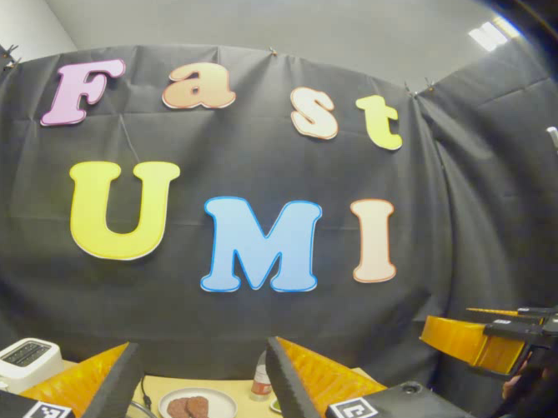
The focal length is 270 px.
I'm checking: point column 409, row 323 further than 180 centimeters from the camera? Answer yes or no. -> No.
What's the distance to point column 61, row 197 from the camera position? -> 62.7 centimeters.
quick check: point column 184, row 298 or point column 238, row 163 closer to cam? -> Point column 184, row 298.
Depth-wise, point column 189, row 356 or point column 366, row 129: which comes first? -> Point column 189, row 356.
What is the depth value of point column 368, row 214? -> 91.8 centimeters.
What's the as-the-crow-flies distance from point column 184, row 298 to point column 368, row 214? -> 69.2 centimeters.
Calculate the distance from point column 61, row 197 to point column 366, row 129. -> 115.9 centimeters.
